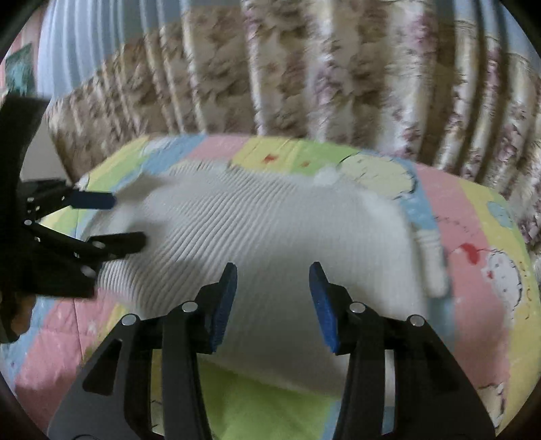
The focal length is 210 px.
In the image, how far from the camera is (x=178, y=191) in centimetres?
26.3

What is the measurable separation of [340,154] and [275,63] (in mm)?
371

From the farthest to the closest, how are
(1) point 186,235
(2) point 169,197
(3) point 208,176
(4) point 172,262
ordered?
1. (3) point 208,176
2. (2) point 169,197
3. (1) point 186,235
4. (4) point 172,262

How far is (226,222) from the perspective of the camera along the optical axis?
0.678 feet

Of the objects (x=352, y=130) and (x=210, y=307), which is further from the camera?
(x=352, y=130)

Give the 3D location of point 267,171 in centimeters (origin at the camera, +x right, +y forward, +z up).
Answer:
(-0.4, 32.9, 7.2)

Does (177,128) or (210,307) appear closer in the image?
(210,307)

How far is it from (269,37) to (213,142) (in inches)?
14.16

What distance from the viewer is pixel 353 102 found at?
0.469m

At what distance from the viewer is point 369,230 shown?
188 millimetres

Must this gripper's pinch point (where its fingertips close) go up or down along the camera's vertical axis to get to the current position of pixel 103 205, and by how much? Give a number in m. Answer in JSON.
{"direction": "up", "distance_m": 0.048}

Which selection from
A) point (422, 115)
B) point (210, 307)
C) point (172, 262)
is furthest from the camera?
point (422, 115)

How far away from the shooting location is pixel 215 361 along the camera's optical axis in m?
0.113

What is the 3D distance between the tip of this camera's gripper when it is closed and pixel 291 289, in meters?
0.030

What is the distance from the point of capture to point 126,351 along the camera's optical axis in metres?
0.045

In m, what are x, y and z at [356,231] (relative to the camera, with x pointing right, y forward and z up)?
(0.083, 0.190, -0.014)

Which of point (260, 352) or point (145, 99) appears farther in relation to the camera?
point (145, 99)

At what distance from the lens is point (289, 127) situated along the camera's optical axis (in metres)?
0.649

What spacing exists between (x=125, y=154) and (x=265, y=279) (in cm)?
55.2

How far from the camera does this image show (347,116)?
1.600 ft

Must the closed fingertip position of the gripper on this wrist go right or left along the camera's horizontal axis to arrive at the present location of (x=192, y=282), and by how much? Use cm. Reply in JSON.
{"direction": "left", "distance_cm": 6.3}

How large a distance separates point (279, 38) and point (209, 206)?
0.546 meters

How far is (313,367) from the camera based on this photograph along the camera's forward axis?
0.347 feet

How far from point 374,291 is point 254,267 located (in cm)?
9.7

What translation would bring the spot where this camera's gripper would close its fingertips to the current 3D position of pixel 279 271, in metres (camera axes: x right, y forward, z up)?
(0.006, 0.032, -0.007)

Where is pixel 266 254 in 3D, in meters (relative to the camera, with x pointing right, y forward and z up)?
(-0.003, 0.174, -0.032)

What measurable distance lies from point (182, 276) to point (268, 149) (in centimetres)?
30.0
